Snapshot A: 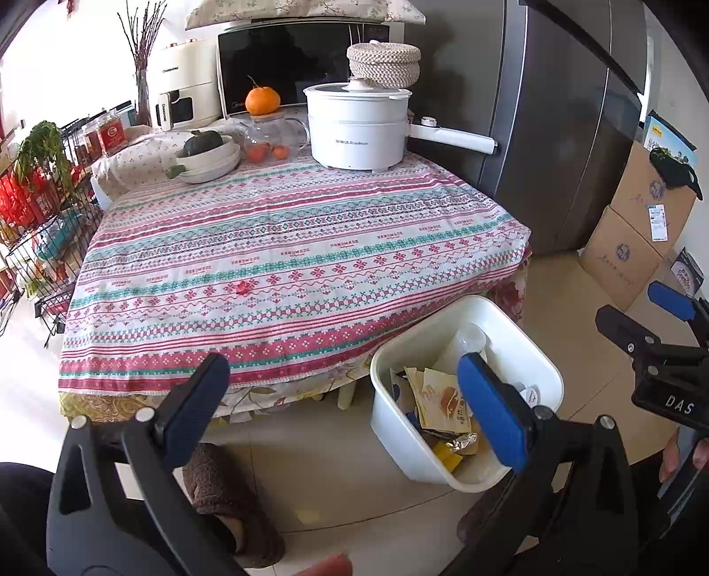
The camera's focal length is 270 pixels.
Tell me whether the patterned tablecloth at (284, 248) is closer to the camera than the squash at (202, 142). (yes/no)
Yes
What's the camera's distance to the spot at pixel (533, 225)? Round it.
0.67 m
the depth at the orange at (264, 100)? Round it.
0.49 m
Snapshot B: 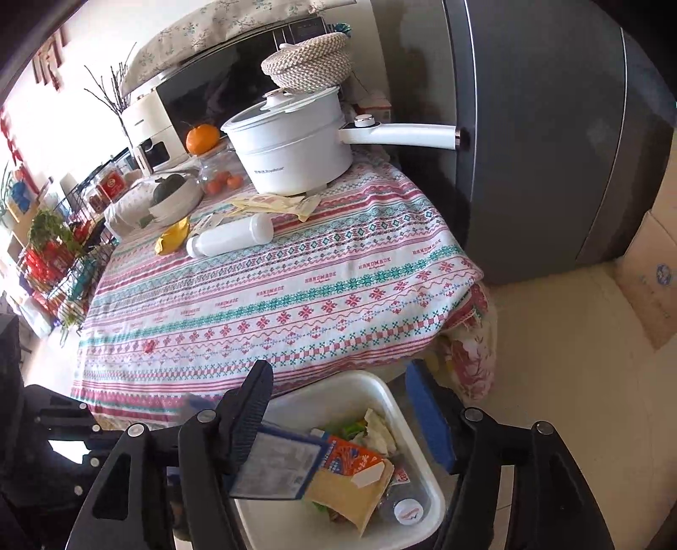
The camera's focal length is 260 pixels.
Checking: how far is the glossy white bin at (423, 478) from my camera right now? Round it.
0.21 m
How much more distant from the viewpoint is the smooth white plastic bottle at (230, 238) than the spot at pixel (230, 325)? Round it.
0.06 m
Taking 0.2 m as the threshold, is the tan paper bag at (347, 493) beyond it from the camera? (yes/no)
Yes
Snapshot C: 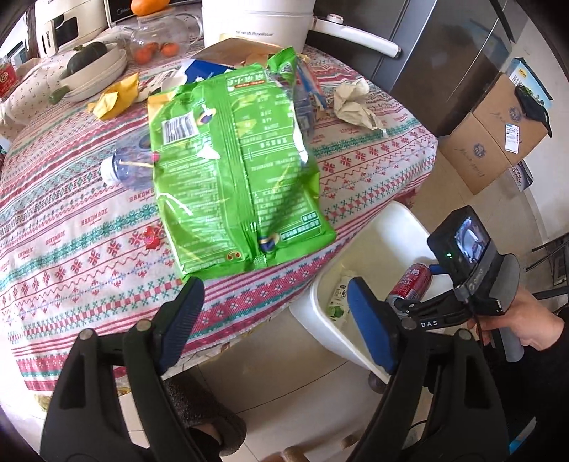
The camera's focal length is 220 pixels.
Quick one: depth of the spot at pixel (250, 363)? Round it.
0.41 m
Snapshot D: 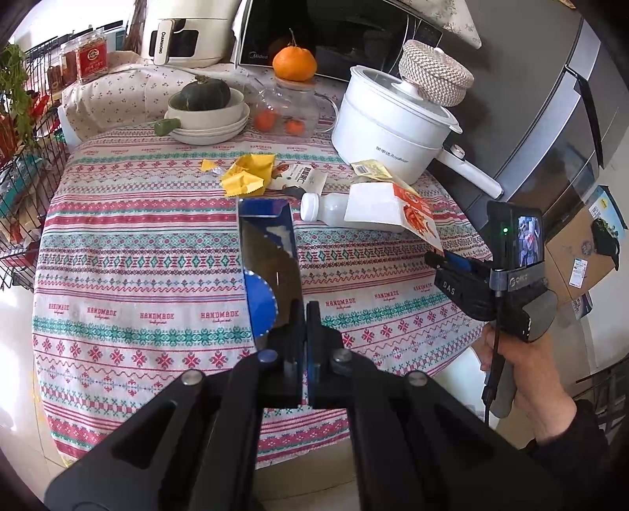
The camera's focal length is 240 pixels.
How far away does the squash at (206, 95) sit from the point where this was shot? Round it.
0.34 m
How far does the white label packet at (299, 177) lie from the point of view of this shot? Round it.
0.35 m
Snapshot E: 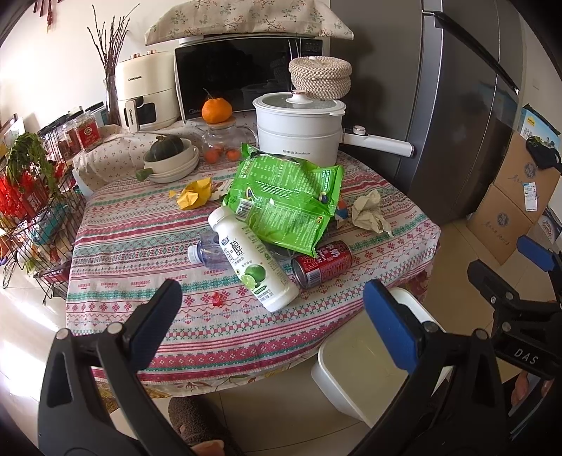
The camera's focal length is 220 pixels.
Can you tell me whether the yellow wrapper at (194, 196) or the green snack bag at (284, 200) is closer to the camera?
The green snack bag
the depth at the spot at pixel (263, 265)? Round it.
0.28 m
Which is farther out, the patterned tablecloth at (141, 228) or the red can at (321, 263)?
The patterned tablecloth
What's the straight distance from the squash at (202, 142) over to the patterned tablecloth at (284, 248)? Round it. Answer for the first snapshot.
0.39 m
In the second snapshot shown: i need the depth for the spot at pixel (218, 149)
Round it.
0.48 m
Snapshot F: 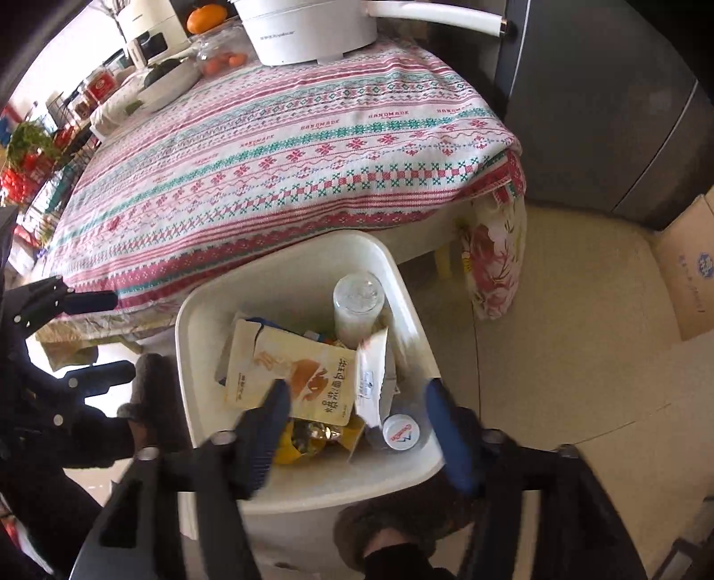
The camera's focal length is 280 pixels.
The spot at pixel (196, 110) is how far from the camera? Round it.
0.31 m
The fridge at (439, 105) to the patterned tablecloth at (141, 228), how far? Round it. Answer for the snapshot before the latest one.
0.77 m
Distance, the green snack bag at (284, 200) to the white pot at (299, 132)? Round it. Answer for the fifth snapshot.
0.21 m
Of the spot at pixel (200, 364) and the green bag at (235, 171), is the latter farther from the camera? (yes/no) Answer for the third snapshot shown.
No
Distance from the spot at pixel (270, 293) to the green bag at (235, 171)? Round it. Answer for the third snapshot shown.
0.11 m
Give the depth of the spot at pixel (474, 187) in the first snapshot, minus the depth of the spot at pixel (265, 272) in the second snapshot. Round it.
0.27 m
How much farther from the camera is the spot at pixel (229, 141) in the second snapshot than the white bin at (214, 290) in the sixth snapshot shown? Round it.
0.24 m
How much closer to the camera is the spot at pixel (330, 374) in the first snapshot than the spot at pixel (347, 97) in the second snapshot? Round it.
0.24 m
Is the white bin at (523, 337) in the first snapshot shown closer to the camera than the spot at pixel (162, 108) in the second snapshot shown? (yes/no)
Yes
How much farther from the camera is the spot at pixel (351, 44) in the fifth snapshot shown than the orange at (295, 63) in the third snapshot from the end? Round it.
0.24 m
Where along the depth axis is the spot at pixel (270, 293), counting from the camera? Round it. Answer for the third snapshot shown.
0.19 m
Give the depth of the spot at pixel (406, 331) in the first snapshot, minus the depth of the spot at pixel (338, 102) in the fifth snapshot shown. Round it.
-0.14 m
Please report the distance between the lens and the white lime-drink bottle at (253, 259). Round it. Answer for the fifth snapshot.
0.28 m
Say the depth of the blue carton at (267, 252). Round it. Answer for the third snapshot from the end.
0.13 m
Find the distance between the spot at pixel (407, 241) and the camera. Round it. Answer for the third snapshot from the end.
0.38 m
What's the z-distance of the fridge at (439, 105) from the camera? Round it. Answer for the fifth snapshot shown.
0.36 m
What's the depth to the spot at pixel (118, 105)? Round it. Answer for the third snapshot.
0.22 m
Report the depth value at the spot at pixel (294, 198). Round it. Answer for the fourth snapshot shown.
0.37 m
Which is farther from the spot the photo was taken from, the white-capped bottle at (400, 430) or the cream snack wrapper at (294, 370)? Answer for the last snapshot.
The cream snack wrapper
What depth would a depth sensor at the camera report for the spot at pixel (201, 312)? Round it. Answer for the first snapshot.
0.29 m
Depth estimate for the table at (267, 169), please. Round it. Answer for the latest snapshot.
0.22 m
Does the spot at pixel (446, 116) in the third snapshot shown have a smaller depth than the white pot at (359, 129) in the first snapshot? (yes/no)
No
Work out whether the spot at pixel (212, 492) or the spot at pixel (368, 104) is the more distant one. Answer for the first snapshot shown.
The spot at pixel (368, 104)
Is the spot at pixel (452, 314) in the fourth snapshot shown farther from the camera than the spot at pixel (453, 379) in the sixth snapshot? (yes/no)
No
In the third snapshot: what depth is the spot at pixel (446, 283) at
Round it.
0.29 m
